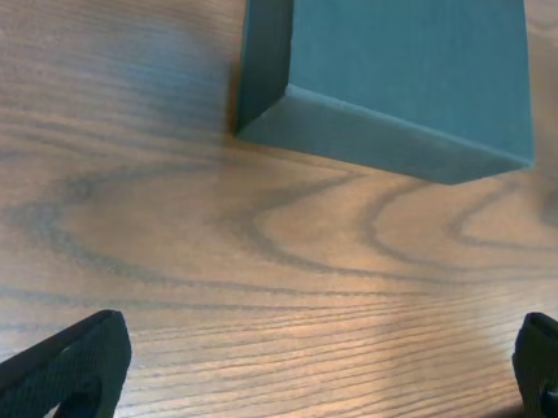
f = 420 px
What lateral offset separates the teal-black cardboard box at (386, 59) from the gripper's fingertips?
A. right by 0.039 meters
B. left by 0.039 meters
A
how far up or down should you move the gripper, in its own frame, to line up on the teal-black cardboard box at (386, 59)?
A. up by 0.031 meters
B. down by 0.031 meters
A
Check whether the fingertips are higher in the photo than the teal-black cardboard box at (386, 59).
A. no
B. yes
A
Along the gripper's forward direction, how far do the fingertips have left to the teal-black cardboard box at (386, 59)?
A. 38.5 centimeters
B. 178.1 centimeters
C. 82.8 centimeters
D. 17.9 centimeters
D
